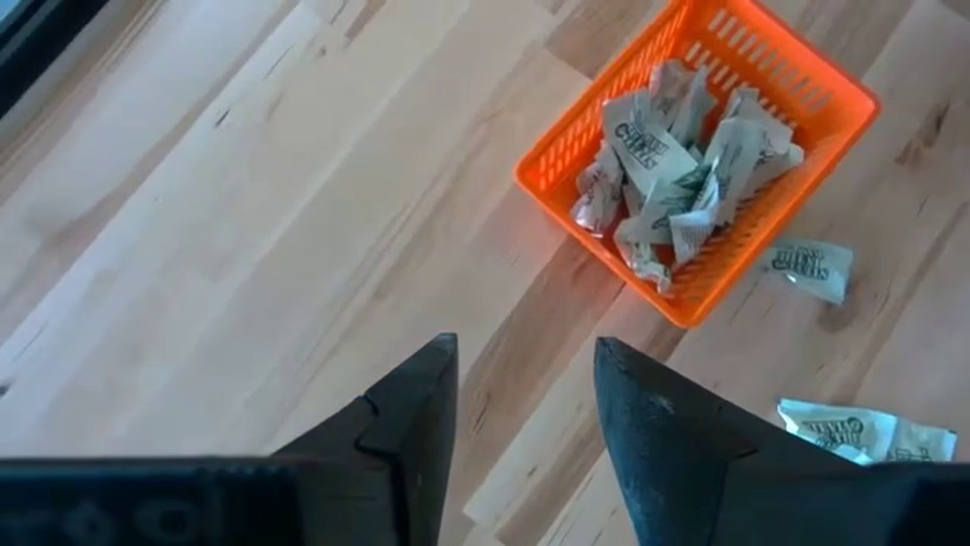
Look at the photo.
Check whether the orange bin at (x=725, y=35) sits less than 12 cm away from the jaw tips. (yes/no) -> No
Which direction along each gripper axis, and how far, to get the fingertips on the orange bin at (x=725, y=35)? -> 11.9 cm to the right / 8.9 cm up / 20.0 cm forward
